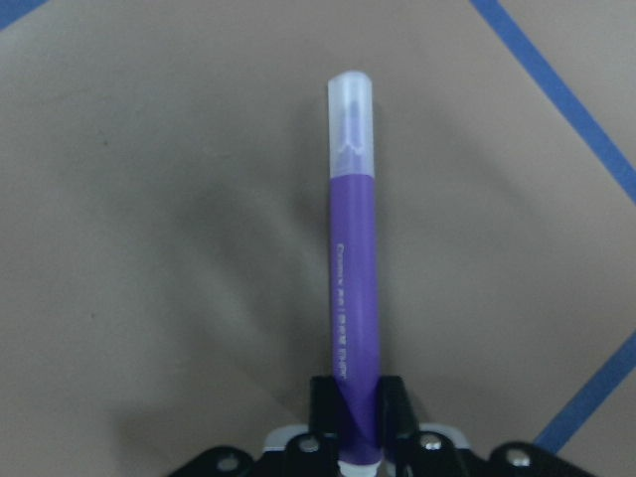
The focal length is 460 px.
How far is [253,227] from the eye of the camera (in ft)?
0.524

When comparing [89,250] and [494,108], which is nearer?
[89,250]

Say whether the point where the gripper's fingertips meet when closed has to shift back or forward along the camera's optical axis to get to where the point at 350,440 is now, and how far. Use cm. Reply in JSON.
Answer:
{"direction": "back", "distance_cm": 4.7}

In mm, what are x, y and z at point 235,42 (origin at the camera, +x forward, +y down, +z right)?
(165, -71, -31)

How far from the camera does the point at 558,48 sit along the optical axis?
0.186m

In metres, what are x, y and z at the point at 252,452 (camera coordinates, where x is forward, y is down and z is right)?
(0.152, 0.070, -0.022)

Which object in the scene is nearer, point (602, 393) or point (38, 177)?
point (38, 177)

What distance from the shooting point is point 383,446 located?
0.112m

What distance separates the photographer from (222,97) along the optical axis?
0.163m

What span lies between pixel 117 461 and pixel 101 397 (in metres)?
0.021

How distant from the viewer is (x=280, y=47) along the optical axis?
0.551 feet

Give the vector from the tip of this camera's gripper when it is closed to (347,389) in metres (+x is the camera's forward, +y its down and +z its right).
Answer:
(-0.015, -0.011, -0.004)

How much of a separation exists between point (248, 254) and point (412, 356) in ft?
0.223

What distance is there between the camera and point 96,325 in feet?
0.488

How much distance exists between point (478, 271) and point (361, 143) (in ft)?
0.213

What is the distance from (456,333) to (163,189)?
11.5 centimetres

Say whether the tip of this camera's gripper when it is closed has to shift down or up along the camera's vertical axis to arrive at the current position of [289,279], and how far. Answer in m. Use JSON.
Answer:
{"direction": "up", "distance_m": 0.044}

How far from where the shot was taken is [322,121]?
167 mm

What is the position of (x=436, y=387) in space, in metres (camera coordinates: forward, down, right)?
(0.164, 0.052, 0.041)

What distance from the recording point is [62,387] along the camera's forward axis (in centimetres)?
14.5

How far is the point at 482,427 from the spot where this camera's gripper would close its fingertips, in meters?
0.047

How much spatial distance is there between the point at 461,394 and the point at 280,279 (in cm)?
7.7

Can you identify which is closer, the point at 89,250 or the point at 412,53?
the point at 89,250

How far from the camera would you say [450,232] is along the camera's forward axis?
6.72 inches

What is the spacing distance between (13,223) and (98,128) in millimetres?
41
